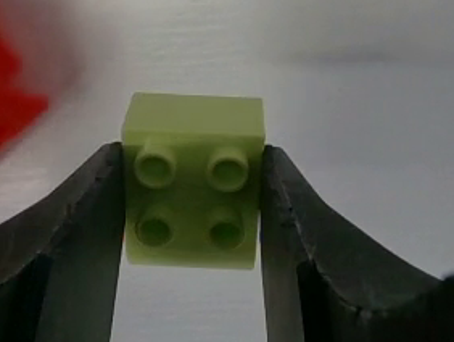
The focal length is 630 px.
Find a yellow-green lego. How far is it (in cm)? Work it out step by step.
Location: (193, 147)
Edges: (187, 264), (195, 95)
Size in pixels = √((195 − 187)² + (264 − 95)²) = 169 px
Actual size ≈ 4.0 cm
Depth = focal length × actual size / size in pixels = 630 × 4.0 / 169 = 14.9 cm
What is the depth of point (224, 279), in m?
0.275
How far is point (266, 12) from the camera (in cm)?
25.0
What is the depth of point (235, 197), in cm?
14.3
